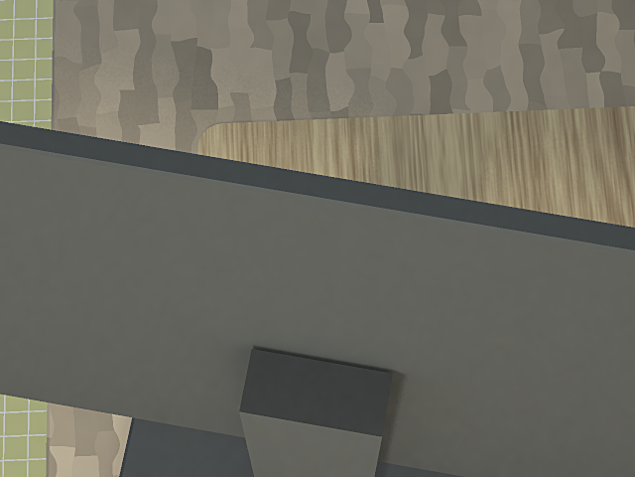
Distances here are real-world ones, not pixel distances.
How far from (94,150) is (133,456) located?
0.447m

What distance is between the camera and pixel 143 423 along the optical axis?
86.3 cm

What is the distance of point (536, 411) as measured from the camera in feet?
2.031

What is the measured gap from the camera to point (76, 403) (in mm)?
777

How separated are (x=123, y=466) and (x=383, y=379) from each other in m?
0.302

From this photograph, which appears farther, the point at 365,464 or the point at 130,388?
the point at 130,388

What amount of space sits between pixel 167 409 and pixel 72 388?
46mm

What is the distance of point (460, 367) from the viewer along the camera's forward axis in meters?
0.574

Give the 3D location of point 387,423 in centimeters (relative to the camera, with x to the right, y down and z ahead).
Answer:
(3.1, 8.2, 69.0)

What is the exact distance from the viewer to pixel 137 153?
17.14 inches

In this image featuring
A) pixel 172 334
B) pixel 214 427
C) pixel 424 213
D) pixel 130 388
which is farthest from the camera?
pixel 214 427

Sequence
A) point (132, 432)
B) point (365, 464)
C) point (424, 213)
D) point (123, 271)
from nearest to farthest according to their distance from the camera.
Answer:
point (424, 213) → point (123, 271) → point (365, 464) → point (132, 432)

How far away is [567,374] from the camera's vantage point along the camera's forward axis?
55.7 cm

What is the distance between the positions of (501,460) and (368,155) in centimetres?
25.9

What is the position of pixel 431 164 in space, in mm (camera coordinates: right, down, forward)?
(67, -44, 922)

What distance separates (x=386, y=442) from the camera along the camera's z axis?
2.395 feet

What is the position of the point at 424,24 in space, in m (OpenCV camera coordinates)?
(0.065, -0.131, 0.952)

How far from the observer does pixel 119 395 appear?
737 millimetres

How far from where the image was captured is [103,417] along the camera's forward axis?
87.5 cm

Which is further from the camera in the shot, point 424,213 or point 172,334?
point 172,334

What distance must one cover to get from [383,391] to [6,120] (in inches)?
46.34

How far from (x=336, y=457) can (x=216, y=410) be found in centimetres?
10.4
